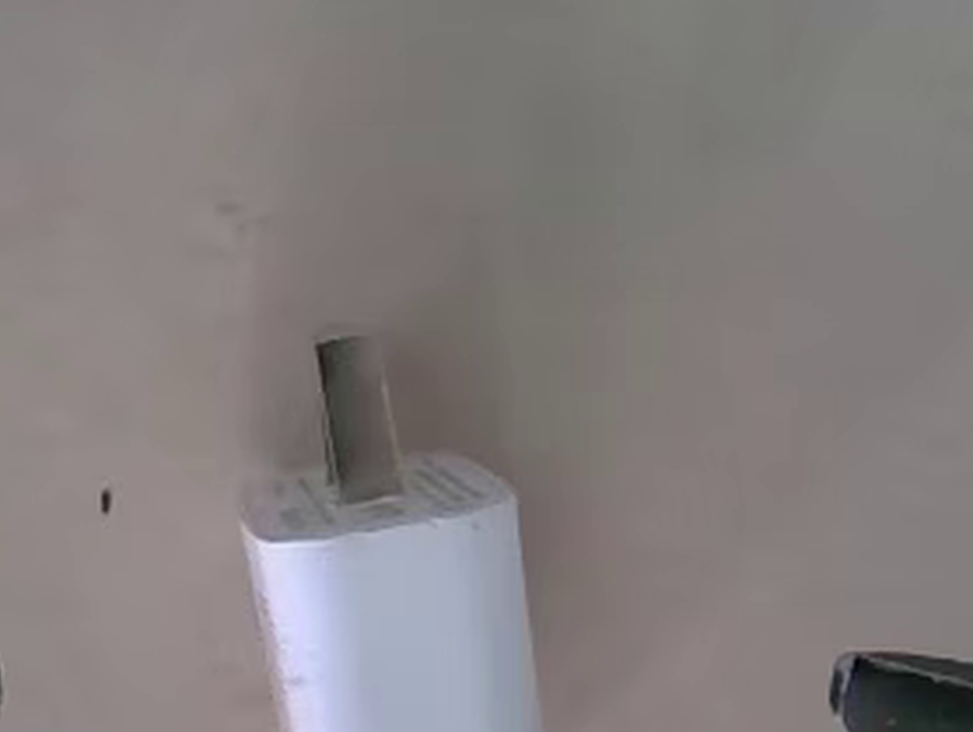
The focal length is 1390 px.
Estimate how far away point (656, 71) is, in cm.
13.2
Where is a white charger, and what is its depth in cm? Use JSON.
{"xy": [383, 558], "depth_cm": 11.7}
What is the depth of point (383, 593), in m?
0.117
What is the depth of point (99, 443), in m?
0.139
